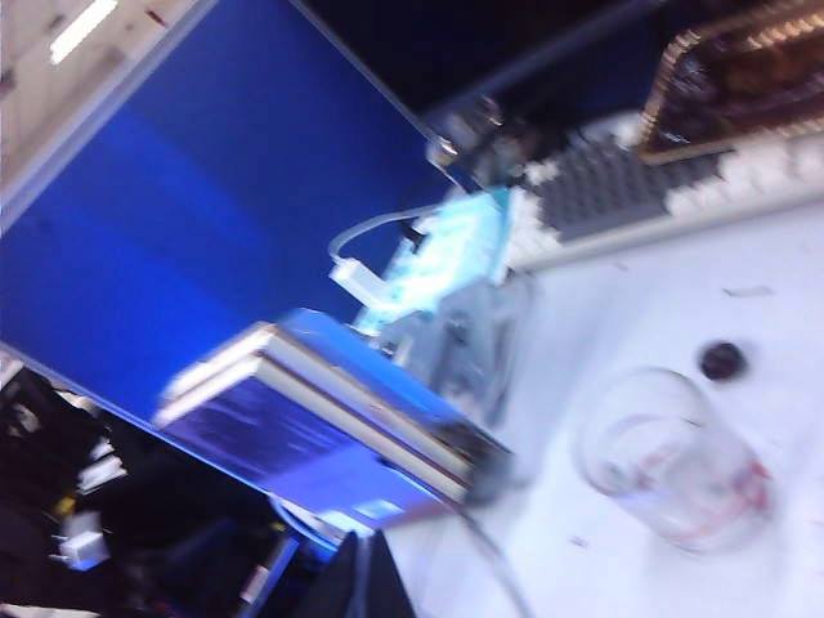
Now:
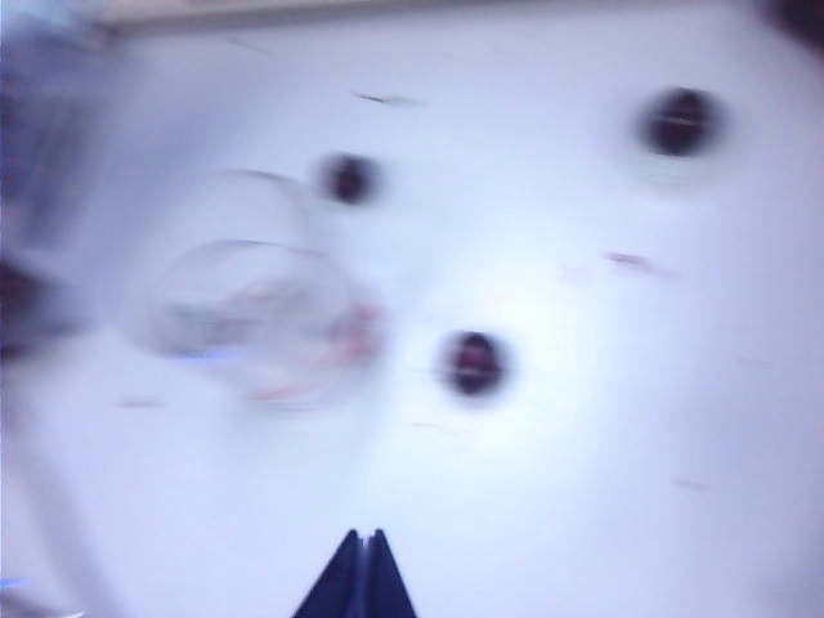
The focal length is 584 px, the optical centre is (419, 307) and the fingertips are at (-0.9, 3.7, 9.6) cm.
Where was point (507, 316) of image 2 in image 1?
out of view
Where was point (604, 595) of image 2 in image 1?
out of view
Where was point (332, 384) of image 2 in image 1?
[734, 531]
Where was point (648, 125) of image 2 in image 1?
out of view
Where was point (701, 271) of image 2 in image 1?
out of view
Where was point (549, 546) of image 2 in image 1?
out of view
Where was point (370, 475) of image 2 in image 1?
[777, 612]
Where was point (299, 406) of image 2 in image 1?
[707, 551]
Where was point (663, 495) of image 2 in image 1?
out of view
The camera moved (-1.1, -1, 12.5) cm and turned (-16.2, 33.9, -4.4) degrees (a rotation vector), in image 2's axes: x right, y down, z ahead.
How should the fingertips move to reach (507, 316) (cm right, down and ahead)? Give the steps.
In image 1: out of view, so can't triangulate
Depth by eye ≈ 27.8 cm
Right of the camera = (x − centre x) × depth / focal length = (507 − 419) × 27.8 / 584 = 4.2 cm
Down from the camera = (y − centre y) × depth / focal length = (316 − 307) × 27.8 / 584 = 0.4 cm
From the fingertips = (right, down, depth) − fingertips = (4.2, 0.4, 27.8) − (-0.9, 3.7, 9.6) = (5.1, -3.3, 18.2) cm
Would the fingertips close on that exact spot? no
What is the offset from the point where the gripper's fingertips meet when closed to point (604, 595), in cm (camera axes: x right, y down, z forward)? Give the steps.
In image 1: out of view, so can't triangulate
Depth by eye ≈ 22.0 cm
Right of the camera = (x − centre x) × depth / focal length = (604 − 419) × 22.0 / 584 = 7.0 cm
Down from the camera = (y − centre y) × depth / focal length = (595 − 307) × 22.0 / 584 = 10.8 cm
From the fingertips = (right, down, depth) − fingertips = (7.0, 10.8, 22.0) − (-0.9, 3.7, 9.6) = (7.9, 7.1, 12.4) cm
Would the fingertips close on that exact spot? no
